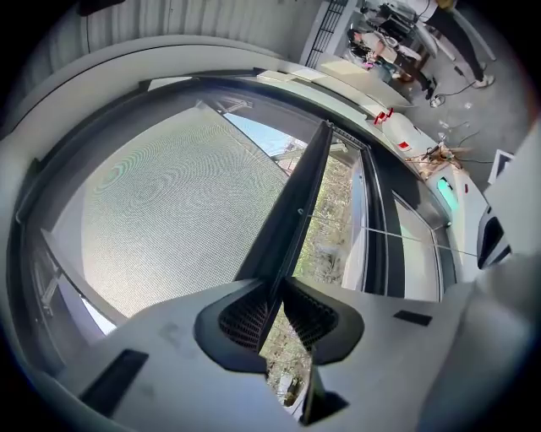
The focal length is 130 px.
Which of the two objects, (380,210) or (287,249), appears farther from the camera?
(380,210)

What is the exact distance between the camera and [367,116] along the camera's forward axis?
1.23 meters

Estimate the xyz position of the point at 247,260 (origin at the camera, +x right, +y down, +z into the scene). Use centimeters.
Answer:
(-2.3, 4.0, 10.8)

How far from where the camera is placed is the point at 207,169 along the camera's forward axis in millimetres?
426

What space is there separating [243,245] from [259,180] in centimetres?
29.2

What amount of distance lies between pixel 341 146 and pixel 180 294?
705 millimetres

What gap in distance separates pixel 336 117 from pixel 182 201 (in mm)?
583

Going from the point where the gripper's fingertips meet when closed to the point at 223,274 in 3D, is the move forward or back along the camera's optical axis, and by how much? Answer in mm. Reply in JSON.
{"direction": "forward", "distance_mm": 258}

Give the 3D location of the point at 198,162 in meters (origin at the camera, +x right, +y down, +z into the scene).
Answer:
(-0.275, -0.195, 0.410)

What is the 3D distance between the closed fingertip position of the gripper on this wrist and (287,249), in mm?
23

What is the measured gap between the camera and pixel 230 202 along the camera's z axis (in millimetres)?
450

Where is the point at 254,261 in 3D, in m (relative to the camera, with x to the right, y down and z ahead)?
(-0.016, 0.041, 0.108)

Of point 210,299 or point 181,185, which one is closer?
point 210,299

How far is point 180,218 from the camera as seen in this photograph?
33.9cm

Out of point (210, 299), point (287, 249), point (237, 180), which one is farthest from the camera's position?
point (237, 180)

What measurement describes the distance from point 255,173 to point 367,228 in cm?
48.0

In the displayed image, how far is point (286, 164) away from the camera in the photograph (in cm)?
56.1

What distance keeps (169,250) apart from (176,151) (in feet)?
1.12

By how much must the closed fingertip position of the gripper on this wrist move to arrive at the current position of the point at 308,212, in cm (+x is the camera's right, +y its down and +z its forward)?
(3.0, -5.7, 2.2)

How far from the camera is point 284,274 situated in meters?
0.11

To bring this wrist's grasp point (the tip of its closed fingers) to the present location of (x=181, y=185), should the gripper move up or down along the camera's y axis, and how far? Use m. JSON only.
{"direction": "up", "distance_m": 0.152}

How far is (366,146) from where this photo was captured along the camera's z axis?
13.36 inches

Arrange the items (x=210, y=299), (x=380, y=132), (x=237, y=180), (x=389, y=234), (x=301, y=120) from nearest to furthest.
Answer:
(x=210, y=299) < (x=389, y=234) < (x=301, y=120) < (x=237, y=180) < (x=380, y=132)

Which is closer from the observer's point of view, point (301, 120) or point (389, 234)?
point (389, 234)

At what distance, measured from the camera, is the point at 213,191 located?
1.381 ft

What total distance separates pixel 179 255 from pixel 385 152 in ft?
2.48

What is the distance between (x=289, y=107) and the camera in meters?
0.36
